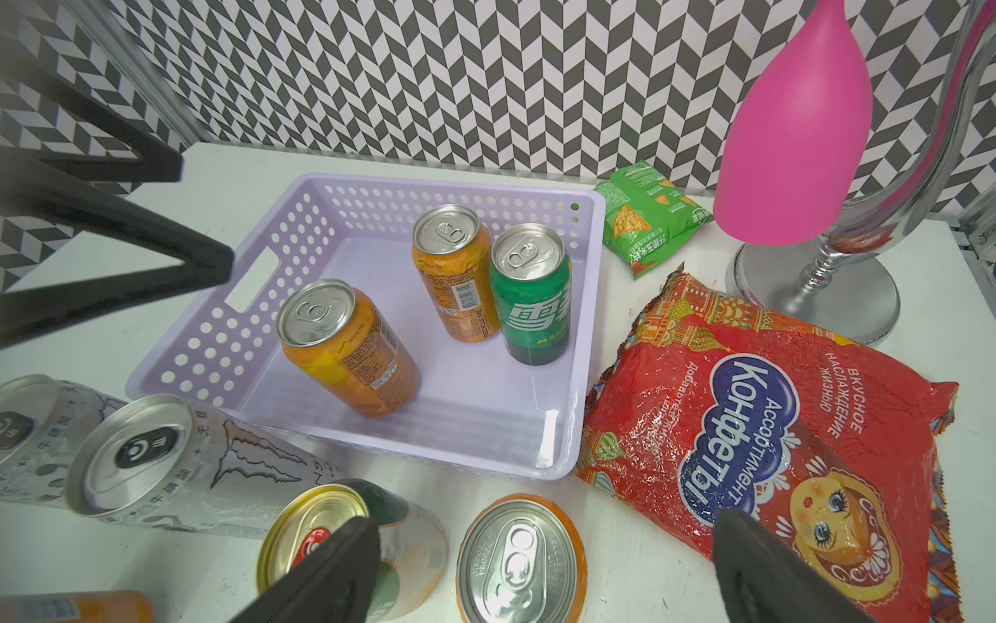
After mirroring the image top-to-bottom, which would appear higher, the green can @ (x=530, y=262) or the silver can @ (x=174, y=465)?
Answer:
the silver can
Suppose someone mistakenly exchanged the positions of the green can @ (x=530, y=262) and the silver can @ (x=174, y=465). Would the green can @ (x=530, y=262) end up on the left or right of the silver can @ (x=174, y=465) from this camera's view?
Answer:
left
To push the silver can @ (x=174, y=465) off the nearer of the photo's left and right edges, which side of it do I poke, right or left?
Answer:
right
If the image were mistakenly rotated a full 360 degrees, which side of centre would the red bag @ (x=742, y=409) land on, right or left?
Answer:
right
